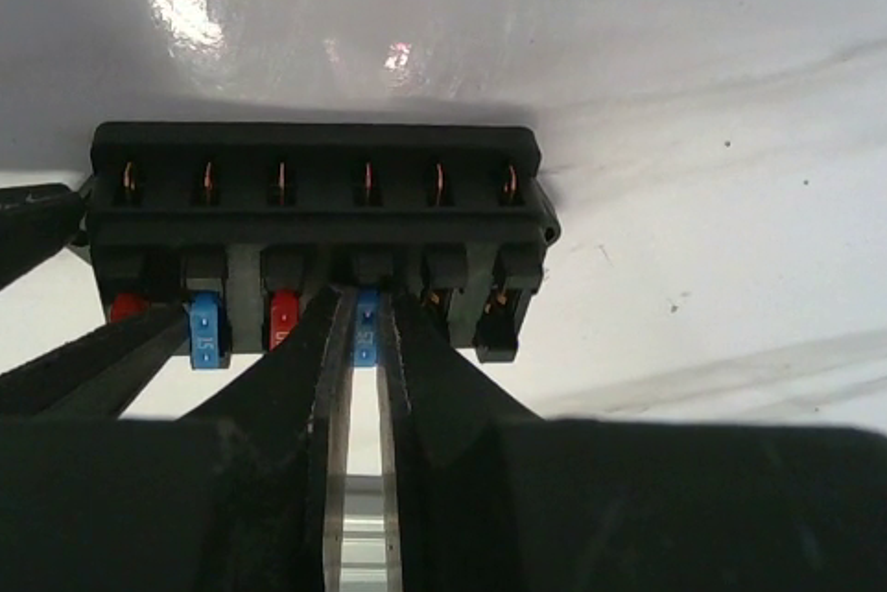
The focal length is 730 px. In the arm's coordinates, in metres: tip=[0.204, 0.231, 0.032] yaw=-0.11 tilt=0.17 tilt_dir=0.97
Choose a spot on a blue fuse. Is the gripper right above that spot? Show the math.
Blue fuse: pixel (207, 305)
Spot straight below the gripper: (343, 203)
Offset right in the picture ≈ -0.028 m
Offset up in the picture ≈ 0.005 m (measured in the arm's xy plane; from this camera angle, the point appears below the landing spot)
Picture right, in the arm's axes = (cos(yaw), sin(yaw)) = (cos(-0.11), sin(-0.11)) = (0.994, -0.110)
Picture up, in the arm's axes = (-sin(yaw), cos(yaw)) = (0.110, 0.994)
Move = offset right · picture right + offset up · picture up = -0.028 · (0.994, -0.110) + 0.005 · (0.110, 0.994) = (-0.027, 0.008) m
Goal = tip + move = (0.204, 0.231) + (-0.027, 0.008) = (0.177, 0.239) m
Distance to move = √((-0.027)² + 0.008²) = 0.028 m
Lined up (within 0.02 m)? 0.028 ≥ 0.02, so no
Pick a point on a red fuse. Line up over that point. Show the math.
Red fuse: pixel (284, 305)
Spot straight below the gripper: (343, 203)
Offset right in the picture ≈ -0.012 m
Offset up in the picture ≈ 0.003 m
Picture right, in the arm's axes = (cos(yaw), sin(yaw)) = (cos(-0.11), sin(-0.11)) = (0.994, -0.110)
Picture up, in the arm's axes = (-sin(yaw), cos(yaw)) = (0.110, 0.994)
Move = offset right · picture right + offset up · picture up = -0.012 · (0.994, -0.110) + 0.003 · (0.110, 0.994) = (-0.012, 0.004) m
Goal = tip + move = (0.204, 0.231) + (-0.012, 0.004) = (0.192, 0.235) m
Distance to move = √((-0.012)² + 0.004²) = 0.013 m
Lined up already (within 0.02 m)? 0.013 < 0.02, so yes
